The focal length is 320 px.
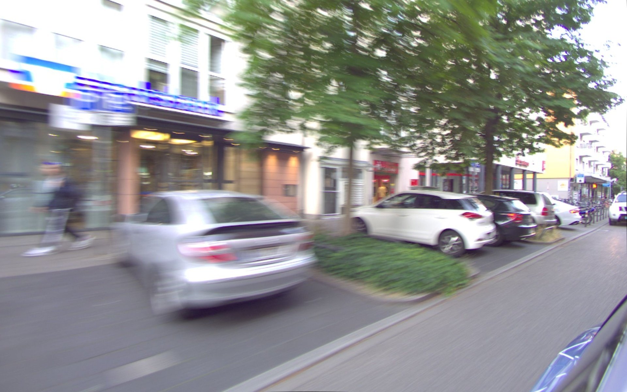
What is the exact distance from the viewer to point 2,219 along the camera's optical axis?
8.12 meters

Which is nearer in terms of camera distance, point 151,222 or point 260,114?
point 151,222

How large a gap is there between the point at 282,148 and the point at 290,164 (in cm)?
72

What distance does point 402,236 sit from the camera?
8.48 m

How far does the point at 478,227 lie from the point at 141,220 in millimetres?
6847

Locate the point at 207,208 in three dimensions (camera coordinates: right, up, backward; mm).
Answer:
(-1183, -183, -3756)

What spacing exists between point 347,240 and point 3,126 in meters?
8.90

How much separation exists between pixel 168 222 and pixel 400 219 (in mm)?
6086

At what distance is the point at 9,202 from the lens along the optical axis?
27.1ft

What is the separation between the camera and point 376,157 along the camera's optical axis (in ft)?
59.6

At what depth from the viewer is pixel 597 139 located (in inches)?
1877

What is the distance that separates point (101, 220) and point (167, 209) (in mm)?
7019

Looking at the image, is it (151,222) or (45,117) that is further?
(45,117)

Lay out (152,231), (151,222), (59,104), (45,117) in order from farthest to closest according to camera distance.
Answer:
(45,117) → (59,104) → (151,222) → (152,231)

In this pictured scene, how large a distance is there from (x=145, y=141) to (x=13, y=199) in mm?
4191

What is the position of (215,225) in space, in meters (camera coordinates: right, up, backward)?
(-0.99, -0.34, -3.41)

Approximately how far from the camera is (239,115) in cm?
680

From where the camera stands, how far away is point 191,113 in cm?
962

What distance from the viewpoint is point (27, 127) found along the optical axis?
8.19 meters

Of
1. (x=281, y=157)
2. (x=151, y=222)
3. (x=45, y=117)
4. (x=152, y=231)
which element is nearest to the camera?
(x=152, y=231)

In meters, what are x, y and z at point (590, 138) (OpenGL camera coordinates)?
(38.48, 7.11, -44.42)

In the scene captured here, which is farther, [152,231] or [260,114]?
[260,114]

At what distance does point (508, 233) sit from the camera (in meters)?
8.88
